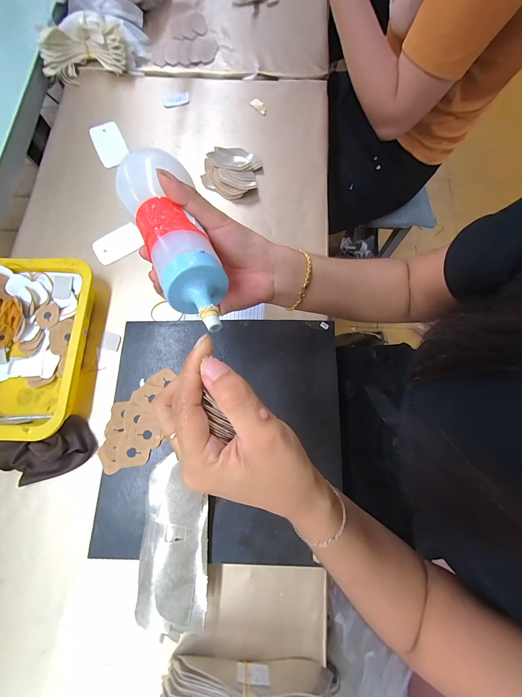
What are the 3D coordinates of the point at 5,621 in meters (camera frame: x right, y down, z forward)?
(-0.304, 0.324, 0.328)

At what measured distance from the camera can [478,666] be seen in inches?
7.22

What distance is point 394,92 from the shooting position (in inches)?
16.78

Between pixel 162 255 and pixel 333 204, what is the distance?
0.579m

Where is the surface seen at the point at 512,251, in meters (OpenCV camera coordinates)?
(0.188, -0.073, 0.206)

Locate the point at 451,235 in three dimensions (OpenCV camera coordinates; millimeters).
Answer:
(844, -502, 1223)

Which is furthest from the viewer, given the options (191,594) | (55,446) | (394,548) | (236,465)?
(55,446)

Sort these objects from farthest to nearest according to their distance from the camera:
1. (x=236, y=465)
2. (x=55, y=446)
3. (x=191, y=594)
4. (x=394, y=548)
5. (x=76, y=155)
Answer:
(x=76, y=155) → (x=55, y=446) → (x=191, y=594) → (x=394, y=548) → (x=236, y=465)

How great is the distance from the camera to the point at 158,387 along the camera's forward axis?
1.227 feet

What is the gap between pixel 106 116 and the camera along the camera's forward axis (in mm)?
536

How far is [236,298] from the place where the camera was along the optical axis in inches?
10.00

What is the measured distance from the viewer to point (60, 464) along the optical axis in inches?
14.53

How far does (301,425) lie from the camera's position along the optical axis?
36.9cm

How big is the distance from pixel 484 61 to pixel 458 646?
704mm

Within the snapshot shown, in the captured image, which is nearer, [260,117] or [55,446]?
[55,446]

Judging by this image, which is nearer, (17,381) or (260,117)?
(17,381)

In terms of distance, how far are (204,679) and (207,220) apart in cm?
44.5

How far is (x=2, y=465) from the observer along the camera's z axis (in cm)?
36.5

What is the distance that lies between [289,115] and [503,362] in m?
0.588

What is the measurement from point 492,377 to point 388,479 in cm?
22.8

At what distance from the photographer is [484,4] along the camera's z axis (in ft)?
1.108

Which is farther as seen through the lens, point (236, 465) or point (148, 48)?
point (148, 48)

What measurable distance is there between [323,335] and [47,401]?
1.328 feet
